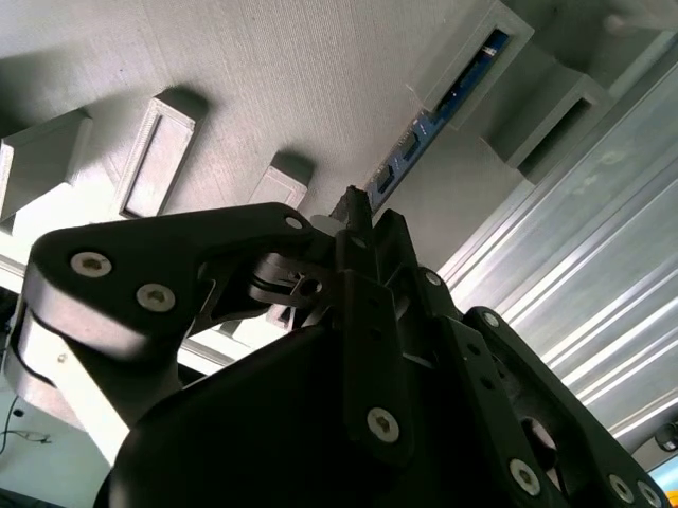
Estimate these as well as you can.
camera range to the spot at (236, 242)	98 mm
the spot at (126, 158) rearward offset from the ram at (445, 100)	39 mm
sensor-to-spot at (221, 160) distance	170 mm
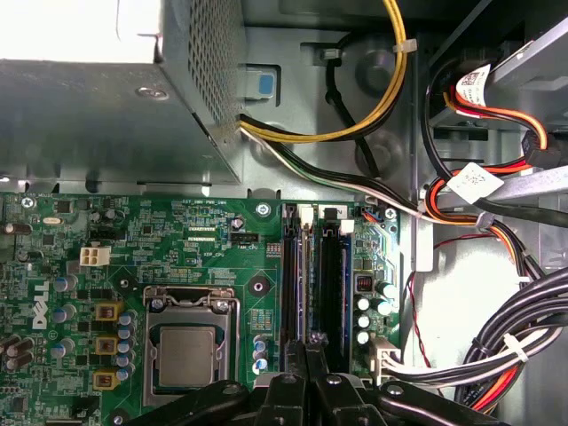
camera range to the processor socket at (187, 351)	190 mm
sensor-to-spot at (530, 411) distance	215 mm
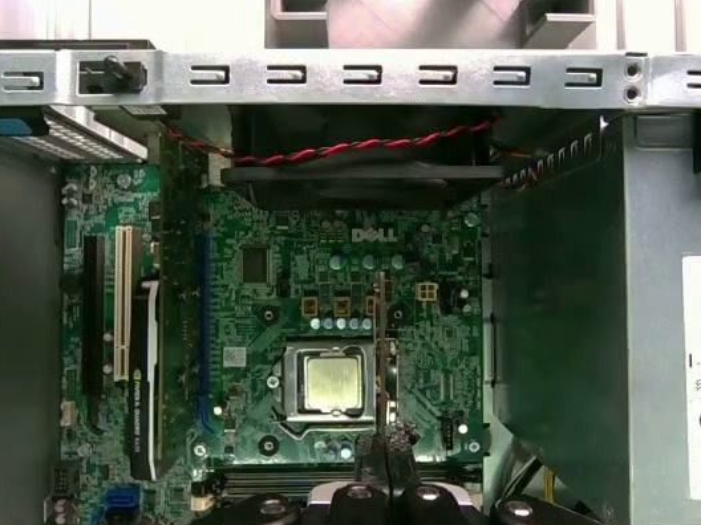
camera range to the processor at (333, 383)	301 mm
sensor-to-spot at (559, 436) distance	223 mm
